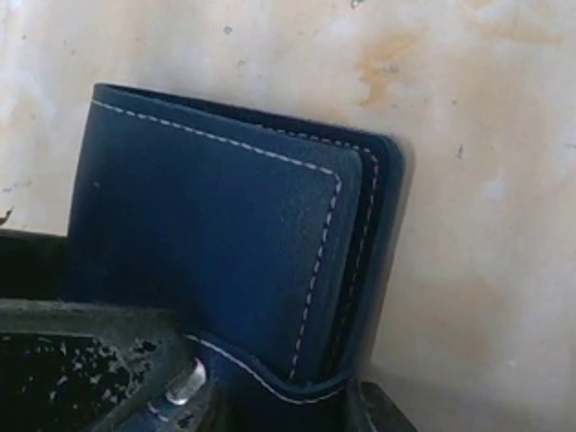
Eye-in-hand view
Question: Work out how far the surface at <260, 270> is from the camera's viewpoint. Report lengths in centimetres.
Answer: 14.7

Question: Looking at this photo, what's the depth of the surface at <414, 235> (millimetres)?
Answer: 144

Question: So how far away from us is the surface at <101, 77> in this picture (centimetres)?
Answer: 20.2

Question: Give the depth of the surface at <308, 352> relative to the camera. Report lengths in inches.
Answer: 5.5

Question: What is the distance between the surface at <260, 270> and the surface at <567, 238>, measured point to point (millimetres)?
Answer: 55

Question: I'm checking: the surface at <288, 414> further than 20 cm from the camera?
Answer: No.

